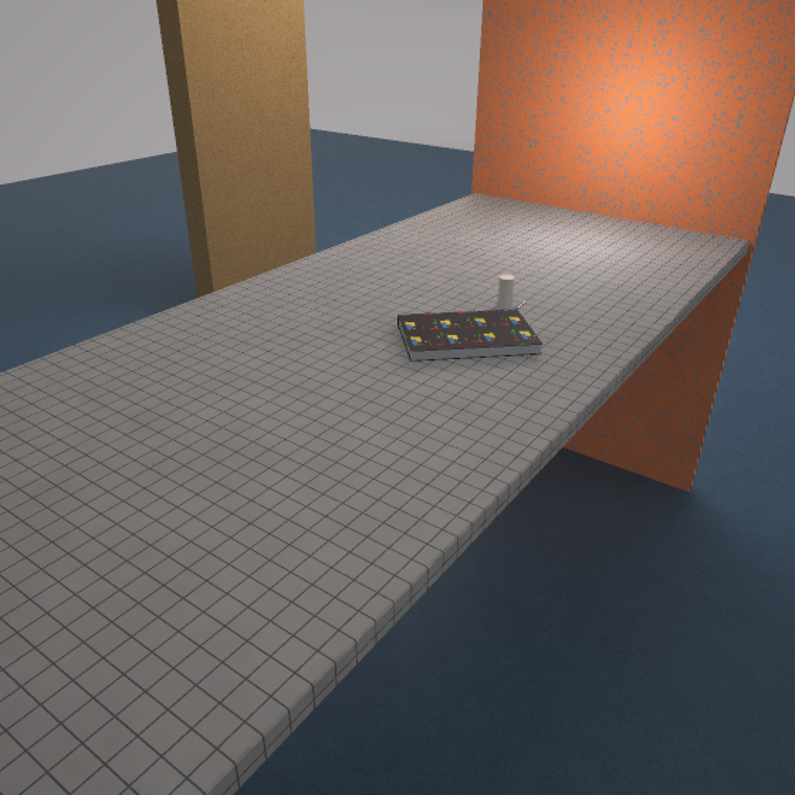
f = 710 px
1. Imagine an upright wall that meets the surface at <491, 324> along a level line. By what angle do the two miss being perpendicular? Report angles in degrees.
Around 0°.
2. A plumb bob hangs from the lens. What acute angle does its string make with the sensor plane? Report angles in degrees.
Around 30°.
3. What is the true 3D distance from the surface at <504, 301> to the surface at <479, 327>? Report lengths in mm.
Around 132 millimetres.
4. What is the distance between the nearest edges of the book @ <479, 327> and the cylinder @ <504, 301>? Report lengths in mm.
Around 45 millimetres.
